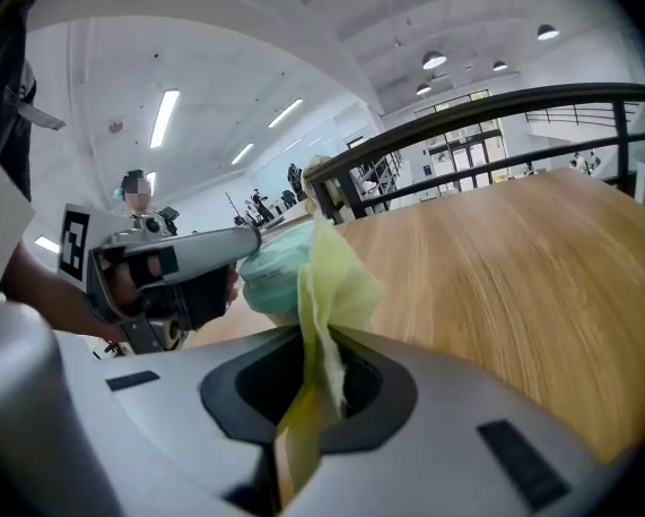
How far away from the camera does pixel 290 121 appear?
3920 mm

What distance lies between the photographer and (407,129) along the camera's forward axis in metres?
0.445

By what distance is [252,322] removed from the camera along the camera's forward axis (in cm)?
38.3

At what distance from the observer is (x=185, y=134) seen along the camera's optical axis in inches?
101.23

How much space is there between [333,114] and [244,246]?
5.090 m

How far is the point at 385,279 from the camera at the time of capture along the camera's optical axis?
30.2 centimetres

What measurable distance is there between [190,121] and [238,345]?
4.512 metres

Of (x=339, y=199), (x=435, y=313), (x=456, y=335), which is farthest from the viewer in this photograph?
(x=339, y=199)

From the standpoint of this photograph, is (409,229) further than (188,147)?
No

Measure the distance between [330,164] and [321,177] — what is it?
0.233ft

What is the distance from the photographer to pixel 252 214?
5221 millimetres

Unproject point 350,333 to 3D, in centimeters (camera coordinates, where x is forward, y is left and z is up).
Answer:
(9.7, -1.7, -4.4)

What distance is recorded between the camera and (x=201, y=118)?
2.435 metres

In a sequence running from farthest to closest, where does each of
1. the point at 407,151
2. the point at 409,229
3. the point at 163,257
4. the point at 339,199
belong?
the point at 407,151
the point at 339,199
the point at 409,229
the point at 163,257

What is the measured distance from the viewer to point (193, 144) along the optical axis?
10.209 ft

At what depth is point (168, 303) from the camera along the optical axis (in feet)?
0.383

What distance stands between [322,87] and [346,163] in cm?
438.5

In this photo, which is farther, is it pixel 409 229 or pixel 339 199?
pixel 339 199

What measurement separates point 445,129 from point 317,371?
701 millimetres

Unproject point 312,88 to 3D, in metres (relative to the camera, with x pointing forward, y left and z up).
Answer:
(2.990, 0.208, 4.084)

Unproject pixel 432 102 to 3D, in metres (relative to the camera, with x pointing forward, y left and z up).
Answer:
(3.587, -3.560, 4.828)

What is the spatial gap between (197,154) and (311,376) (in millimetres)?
5856

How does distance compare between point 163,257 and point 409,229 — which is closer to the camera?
point 163,257
